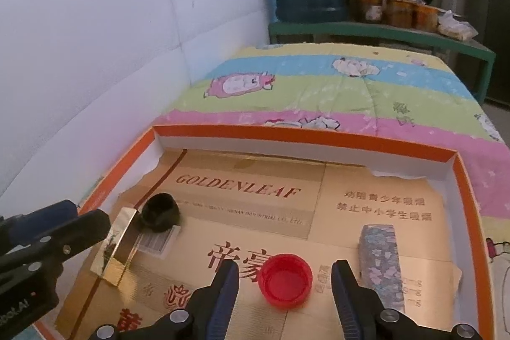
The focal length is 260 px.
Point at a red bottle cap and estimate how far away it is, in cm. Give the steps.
Pixel: (286, 276)
Endpoints: (261, 292), (310, 268)
Size in pixels = √((310 - 261)² + (292 - 268)²) = 55 px
Real size ≈ 3.0 cm
Distance = focal length · real size / size in pixels = 260 · 3.0 / 55 = 14.2 cm
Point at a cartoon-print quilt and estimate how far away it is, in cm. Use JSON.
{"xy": [346, 89], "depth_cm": 33.4}
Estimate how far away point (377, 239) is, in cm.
14.2
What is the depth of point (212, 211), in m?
0.191
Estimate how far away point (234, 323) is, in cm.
13.5
